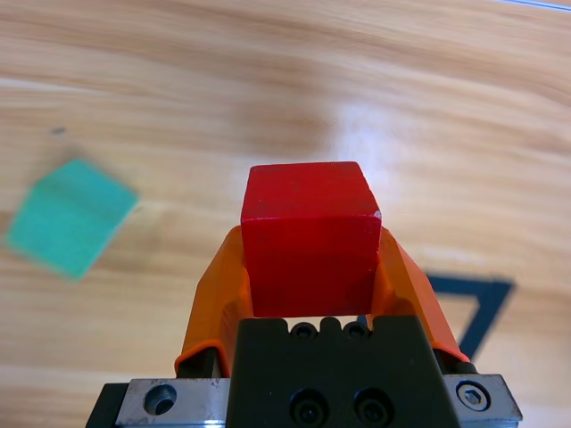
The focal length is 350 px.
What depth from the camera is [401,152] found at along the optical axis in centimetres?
19.3

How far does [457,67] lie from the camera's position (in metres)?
0.172

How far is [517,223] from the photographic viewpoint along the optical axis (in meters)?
0.214

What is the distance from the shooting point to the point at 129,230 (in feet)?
0.705

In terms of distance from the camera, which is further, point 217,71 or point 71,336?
point 71,336

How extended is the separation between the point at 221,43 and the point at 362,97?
0.074 m

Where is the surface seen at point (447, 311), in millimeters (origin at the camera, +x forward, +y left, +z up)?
(247, -115, -67)

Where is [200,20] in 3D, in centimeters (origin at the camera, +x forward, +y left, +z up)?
(16.2, 3.9, 9.2)

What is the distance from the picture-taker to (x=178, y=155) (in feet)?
0.633

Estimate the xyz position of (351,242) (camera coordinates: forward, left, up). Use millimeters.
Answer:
(103, -19, -7)

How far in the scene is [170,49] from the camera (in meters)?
0.168

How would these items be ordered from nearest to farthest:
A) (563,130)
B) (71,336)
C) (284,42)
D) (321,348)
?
(321,348)
(284,42)
(563,130)
(71,336)

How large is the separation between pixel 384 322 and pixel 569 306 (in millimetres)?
246

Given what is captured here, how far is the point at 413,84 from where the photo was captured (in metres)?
0.176

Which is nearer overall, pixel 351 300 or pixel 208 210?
pixel 351 300

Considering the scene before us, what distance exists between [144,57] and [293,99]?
7.5 cm

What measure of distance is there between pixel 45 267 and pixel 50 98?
0.369ft

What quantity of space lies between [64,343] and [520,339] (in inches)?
13.44

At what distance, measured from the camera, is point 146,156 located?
0.193 metres

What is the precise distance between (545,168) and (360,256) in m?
0.160

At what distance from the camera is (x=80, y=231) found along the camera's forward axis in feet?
0.552

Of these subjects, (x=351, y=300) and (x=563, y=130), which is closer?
(x=351, y=300)

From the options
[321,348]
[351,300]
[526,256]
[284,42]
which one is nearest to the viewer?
[321,348]
